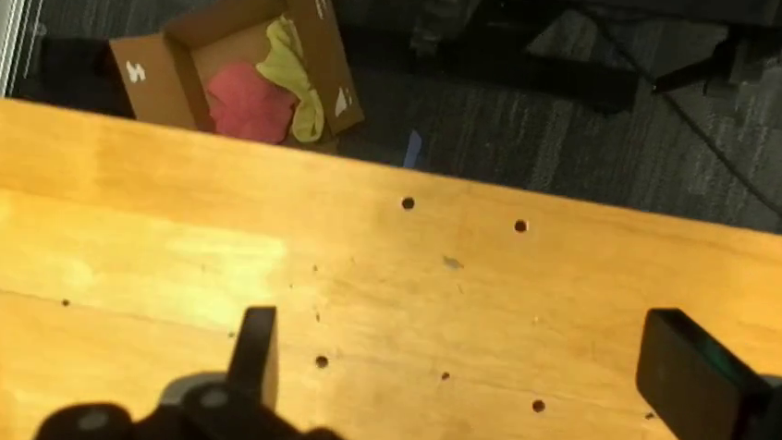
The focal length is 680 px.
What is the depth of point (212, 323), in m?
0.505
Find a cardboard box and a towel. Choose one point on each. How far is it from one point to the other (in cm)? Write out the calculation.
Cardboard box: at (168, 61), depth ≈ 123.6 cm
Towel: at (283, 68), depth ≈ 135.0 cm
Offset across the image ≈ 20.1 cm
Depth offset = 135.0 − 123.6 = 11.4 cm
Distance = √(offset across the image² + depth offset²) = √(20.1² + 11.4²) = 23.1 cm
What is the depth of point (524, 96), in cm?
136.1
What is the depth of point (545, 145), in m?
1.369
